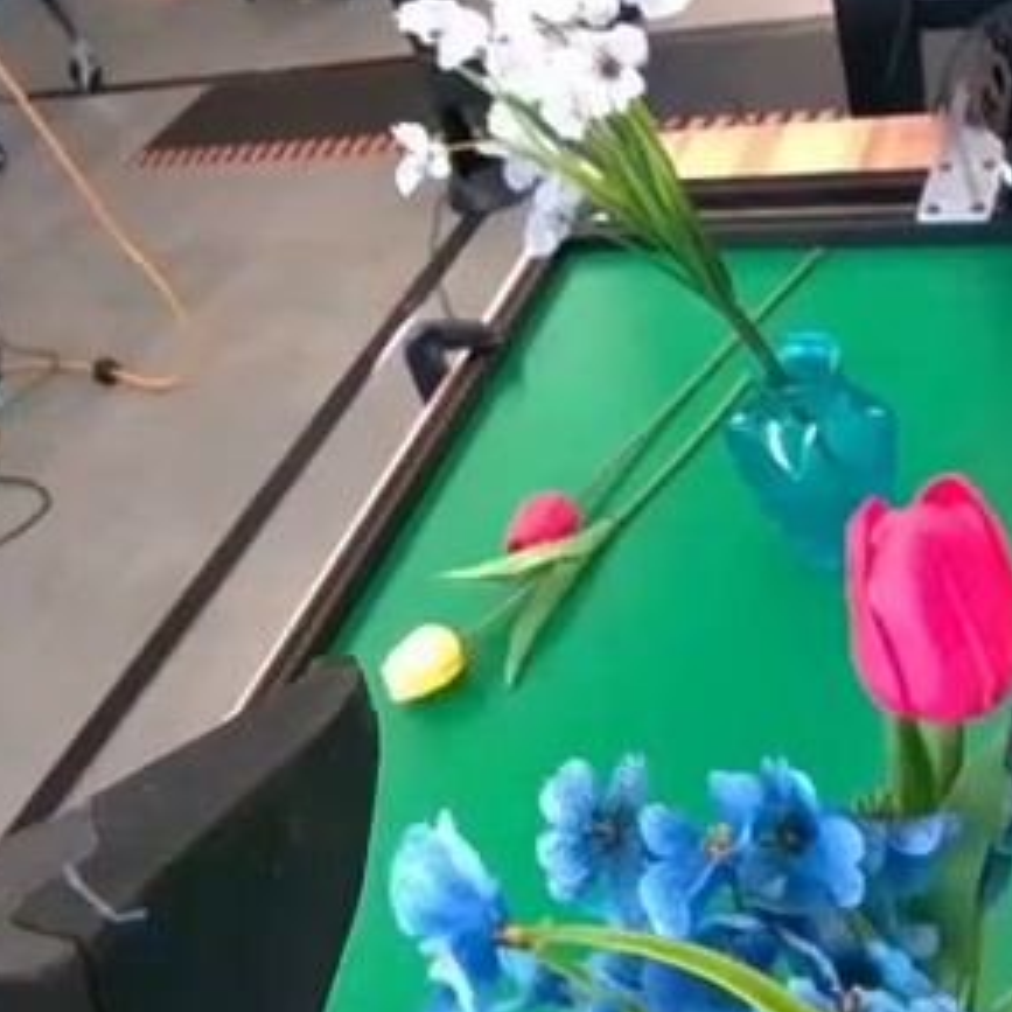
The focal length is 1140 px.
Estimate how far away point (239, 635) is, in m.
1.96
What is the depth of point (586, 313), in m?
0.85
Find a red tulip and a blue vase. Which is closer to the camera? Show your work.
Red tulip: pixel (936, 611), depth ≈ 20.1 cm
Blue vase: pixel (814, 425), depth ≈ 56.1 cm
Compare the depths: 20.1 < 56.1
Answer: red tulip
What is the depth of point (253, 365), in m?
2.56
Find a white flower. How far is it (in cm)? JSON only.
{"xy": [425, 166], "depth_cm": 53.3}
